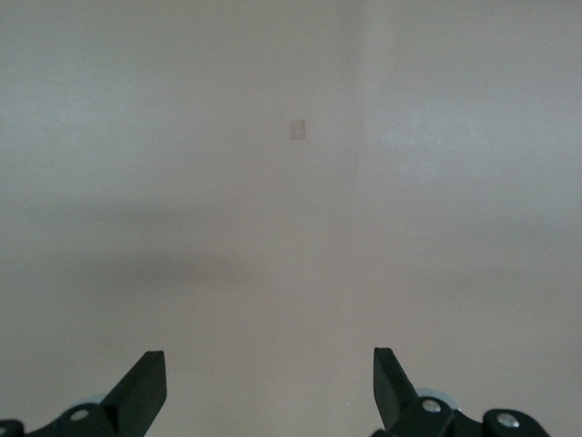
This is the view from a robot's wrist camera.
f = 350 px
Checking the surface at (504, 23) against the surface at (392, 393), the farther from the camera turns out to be the surface at (504, 23).
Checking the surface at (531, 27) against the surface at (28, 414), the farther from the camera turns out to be the surface at (28, 414).
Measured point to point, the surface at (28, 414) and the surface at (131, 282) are 303 mm apart.
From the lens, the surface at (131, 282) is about 567 mm away.
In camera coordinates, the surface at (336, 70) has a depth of 520 mm.
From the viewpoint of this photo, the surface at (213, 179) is 542 mm away.
